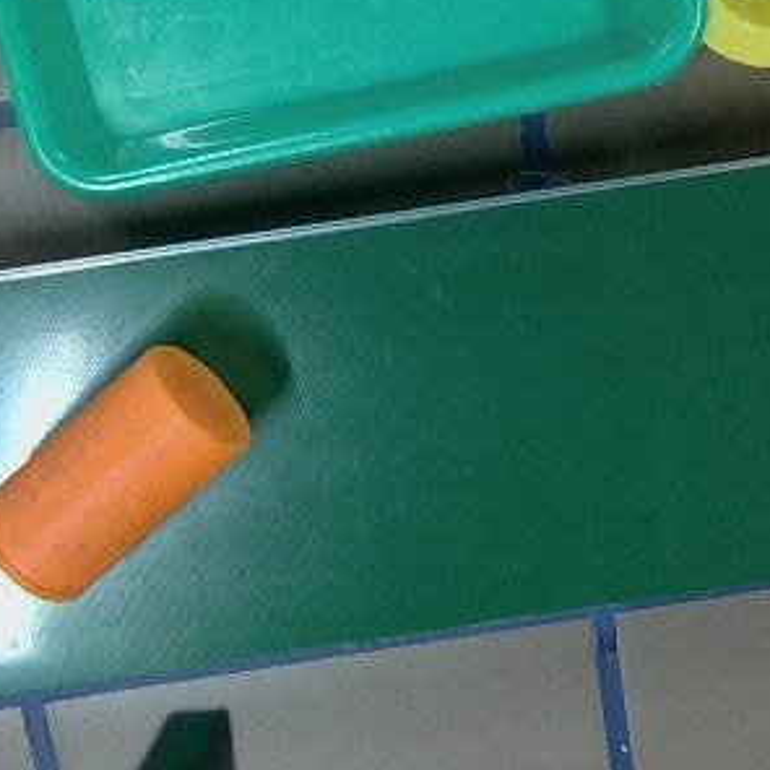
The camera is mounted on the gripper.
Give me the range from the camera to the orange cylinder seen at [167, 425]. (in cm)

Estimated at 38.4 cm.

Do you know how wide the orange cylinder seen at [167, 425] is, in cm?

Close to 4.4 cm.

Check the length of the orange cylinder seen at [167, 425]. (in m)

Roughly 0.091 m.

